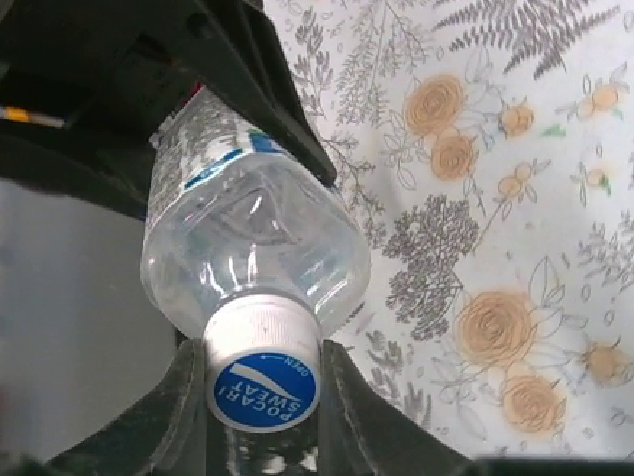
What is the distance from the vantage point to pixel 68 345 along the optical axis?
0.57 metres

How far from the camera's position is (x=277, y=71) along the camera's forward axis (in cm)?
24.3

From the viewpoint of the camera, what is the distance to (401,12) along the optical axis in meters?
0.41

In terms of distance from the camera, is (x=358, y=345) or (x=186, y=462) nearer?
(x=186, y=462)

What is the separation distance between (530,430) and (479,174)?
14.1cm

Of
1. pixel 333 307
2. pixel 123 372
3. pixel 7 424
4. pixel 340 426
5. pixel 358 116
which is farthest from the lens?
pixel 7 424

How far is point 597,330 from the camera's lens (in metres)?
0.27

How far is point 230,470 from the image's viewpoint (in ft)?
1.24

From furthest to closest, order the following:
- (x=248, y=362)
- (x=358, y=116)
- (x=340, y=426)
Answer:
(x=358, y=116) > (x=248, y=362) > (x=340, y=426)

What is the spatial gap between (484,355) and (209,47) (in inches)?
7.97

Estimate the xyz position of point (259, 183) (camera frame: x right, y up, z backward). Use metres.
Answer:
(-0.016, 0.015, -0.161)

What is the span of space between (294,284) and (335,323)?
2.6 cm

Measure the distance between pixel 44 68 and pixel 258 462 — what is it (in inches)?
10.95

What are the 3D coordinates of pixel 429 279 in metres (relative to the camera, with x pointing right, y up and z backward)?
(0.064, -0.024, -0.330)

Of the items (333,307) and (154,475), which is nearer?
(154,475)

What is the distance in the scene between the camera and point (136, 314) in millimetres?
504

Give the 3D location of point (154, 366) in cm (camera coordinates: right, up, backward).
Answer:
(-13.8, -10.9, -46.6)

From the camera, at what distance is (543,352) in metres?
0.28

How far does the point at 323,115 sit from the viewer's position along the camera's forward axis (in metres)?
0.43

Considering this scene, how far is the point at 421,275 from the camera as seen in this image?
0.33m

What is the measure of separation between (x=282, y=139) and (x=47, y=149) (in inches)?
3.37

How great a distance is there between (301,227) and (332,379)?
0.06 m

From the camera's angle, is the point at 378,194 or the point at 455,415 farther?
the point at 378,194
